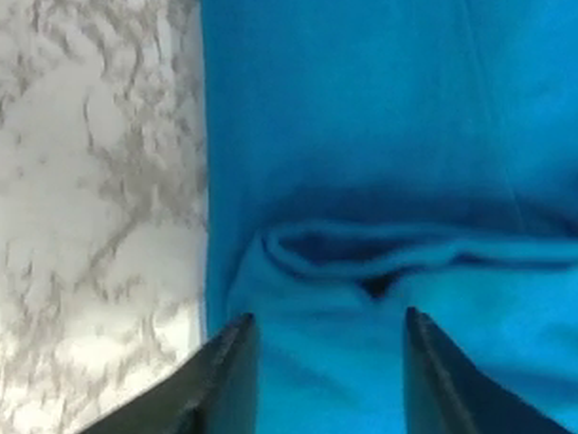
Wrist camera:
From where the camera stands, is point (501, 338) or point (167, 126) closer?
A. point (167, 126)
B. point (501, 338)
A. point (167, 126)
Which is at a greater distance from the camera, point (343, 378) or point (218, 362)?
A. point (218, 362)
B. point (343, 378)
B. point (343, 378)
Work out whether point (571, 264) or point (457, 71) is the more distant one.
A. point (571, 264)
B. point (457, 71)
A. point (571, 264)
How far is point (144, 313) from me, looking through this camera?
A. 89 millimeters
B. 156 millimeters
B. 156 millimeters
